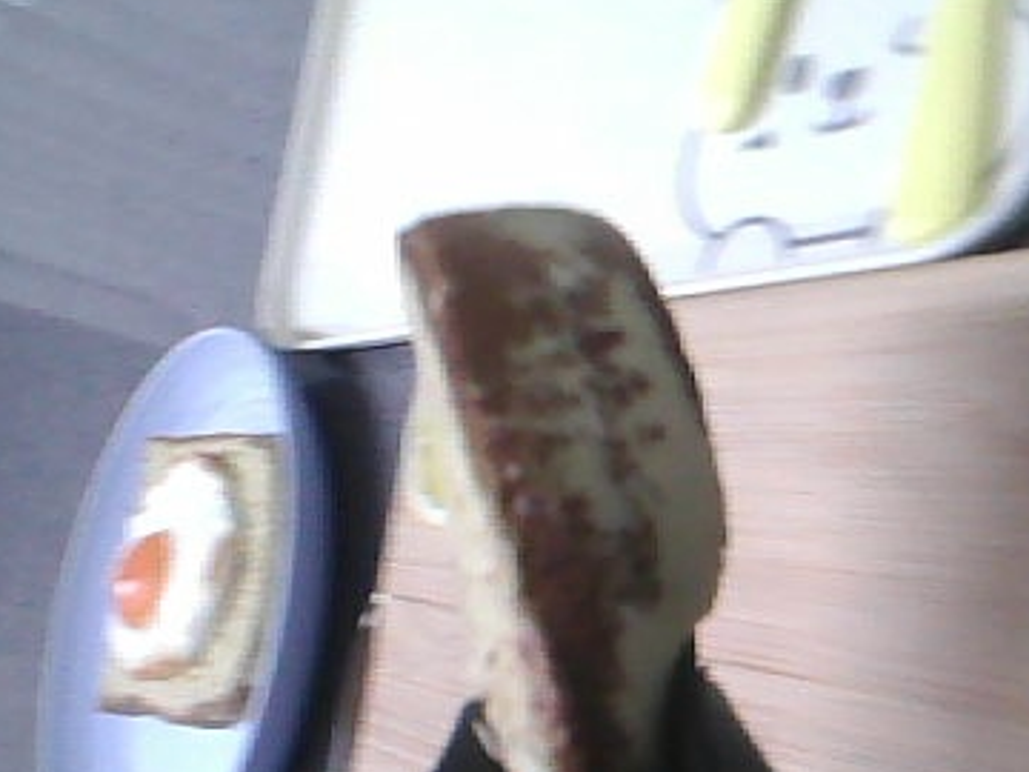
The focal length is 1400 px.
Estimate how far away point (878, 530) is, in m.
0.274
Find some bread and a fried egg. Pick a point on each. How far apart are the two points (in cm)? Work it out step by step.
Bread: pixel (558, 430), depth: about 9.8 cm
Fried egg: pixel (170, 576), depth: about 50.7 cm
Offset in the image plane: about 15.5 cm
Depth offset = 50.7 - 9.8 = 40.9 cm
Straight-line distance = sqrt(offset in the image plane^2 + depth offset^2) = sqrt(15.5^2 + 40.9^2) = 43.7 cm
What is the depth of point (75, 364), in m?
0.784
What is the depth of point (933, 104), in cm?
30.6
